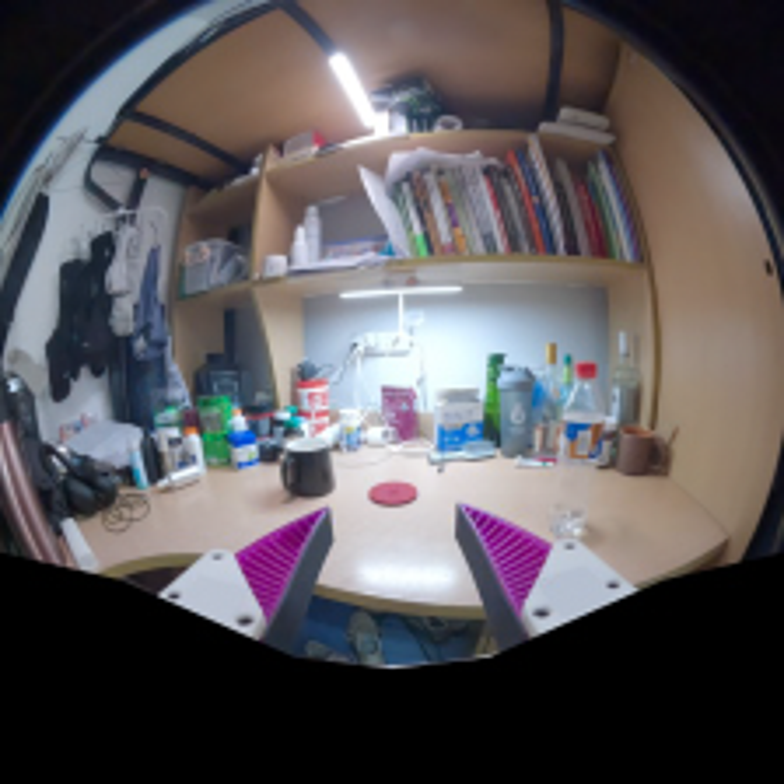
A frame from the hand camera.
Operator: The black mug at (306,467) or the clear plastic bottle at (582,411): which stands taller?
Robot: The clear plastic bottle is taller.
